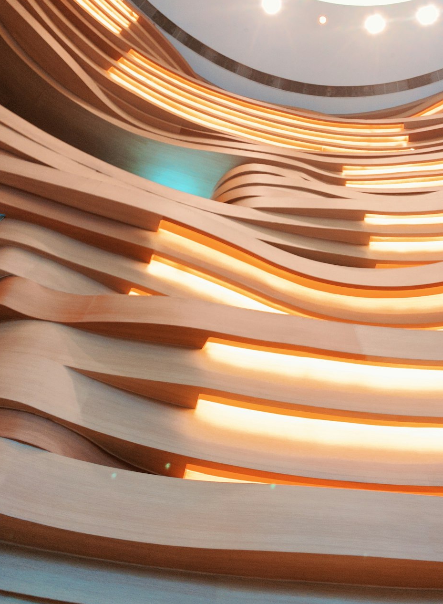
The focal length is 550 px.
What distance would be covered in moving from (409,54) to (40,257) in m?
9.92

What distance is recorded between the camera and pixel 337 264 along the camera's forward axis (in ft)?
14.5

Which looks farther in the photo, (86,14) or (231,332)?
(86,14)

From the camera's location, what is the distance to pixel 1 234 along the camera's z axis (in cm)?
284

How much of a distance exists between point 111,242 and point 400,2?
9.97 metres

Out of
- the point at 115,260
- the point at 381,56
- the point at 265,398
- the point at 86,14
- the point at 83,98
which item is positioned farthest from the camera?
the point at 381,56

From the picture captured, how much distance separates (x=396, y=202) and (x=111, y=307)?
10.1ft

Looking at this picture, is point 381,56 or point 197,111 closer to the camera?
point 197,111

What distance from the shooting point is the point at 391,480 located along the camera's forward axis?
224 centimetres

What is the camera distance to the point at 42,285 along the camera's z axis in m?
2.74

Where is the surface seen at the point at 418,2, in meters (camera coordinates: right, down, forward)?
(3.67, -5.58, 10.32)

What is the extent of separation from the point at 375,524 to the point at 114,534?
860 millimetres

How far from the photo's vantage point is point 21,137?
11.2ft

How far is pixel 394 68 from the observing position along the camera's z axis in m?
10.6

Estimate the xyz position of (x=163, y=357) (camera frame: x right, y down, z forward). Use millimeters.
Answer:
(-265, 255, 2541)

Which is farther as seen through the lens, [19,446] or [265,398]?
[265,398]

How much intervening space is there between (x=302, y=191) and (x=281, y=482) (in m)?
3.64

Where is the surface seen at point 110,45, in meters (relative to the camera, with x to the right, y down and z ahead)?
(-1.36, -3.14, 6.80)

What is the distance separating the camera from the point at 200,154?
6.02 m

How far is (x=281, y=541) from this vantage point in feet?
5.82

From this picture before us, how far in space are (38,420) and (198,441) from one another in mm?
641

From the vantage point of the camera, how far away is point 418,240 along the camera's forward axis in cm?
445

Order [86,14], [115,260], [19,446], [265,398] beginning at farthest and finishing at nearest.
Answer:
[86,14]
[115,260]
[265,398]
[19,446]
